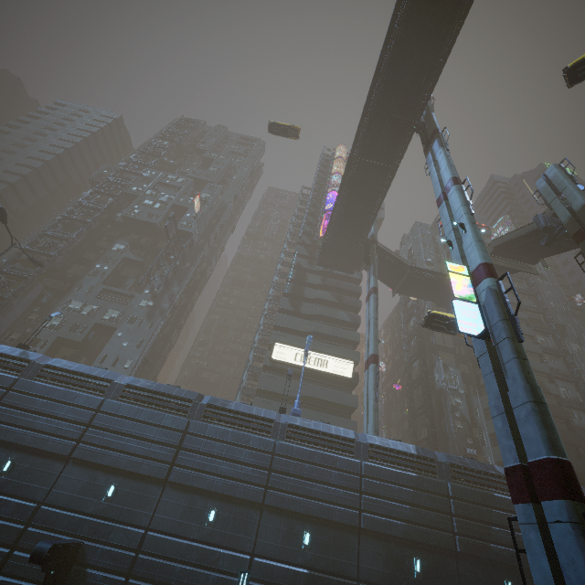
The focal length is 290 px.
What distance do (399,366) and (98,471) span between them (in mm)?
44941

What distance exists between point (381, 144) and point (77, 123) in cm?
7555

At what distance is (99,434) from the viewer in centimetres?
1850

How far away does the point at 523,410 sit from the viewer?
34.2ft

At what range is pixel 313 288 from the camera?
46250 millimetres

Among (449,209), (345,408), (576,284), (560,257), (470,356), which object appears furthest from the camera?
(560,257)

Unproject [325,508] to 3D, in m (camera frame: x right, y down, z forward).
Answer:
(2.04, 13.23, 17.91)

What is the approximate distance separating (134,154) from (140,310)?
43.7 m

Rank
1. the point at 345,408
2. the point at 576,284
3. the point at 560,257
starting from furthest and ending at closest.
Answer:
1. the point at 560,257
2. the point at 576,284
3. the point at 345,408

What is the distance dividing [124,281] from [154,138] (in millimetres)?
45064

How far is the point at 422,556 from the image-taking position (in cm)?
1734

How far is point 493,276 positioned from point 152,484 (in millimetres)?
22140

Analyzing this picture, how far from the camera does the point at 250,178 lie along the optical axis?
77562mm

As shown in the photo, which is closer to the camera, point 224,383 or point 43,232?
point 43,232

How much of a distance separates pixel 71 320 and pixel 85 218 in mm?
19798

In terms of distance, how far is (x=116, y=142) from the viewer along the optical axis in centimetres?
7650

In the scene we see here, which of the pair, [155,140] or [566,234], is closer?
[566,234]

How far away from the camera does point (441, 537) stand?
17.9 m

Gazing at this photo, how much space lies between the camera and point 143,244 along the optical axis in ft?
160

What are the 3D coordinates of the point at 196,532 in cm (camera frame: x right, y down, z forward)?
(-537, 1350, 1645)

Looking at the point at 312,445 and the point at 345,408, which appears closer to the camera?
the point at 312,445

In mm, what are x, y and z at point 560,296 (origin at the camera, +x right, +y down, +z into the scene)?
(49958, 766, 54469)

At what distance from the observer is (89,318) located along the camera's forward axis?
127ft
